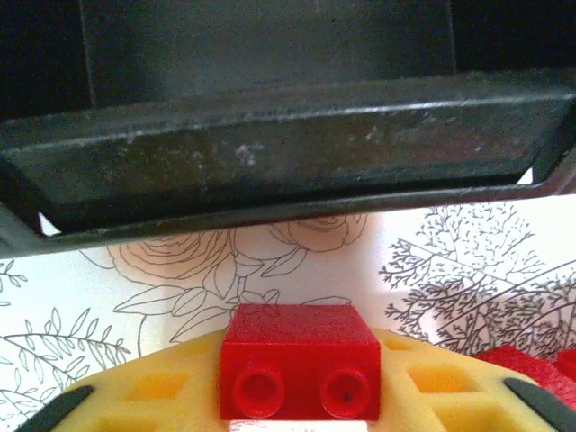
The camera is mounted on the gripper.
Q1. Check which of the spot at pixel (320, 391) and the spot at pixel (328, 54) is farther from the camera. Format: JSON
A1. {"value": "spot at pixel (328, 54)"}

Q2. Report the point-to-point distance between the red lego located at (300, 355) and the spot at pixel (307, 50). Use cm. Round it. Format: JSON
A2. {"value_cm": 8}

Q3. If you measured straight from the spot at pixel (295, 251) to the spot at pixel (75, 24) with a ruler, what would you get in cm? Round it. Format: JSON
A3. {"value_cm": 8}

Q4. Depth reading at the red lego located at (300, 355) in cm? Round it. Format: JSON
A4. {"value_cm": 7}

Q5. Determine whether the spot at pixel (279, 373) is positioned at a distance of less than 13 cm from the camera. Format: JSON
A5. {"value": true}

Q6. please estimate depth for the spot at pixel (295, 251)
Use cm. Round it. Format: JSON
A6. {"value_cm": 10}

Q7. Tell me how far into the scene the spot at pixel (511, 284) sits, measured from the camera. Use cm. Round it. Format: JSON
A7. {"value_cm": 10}

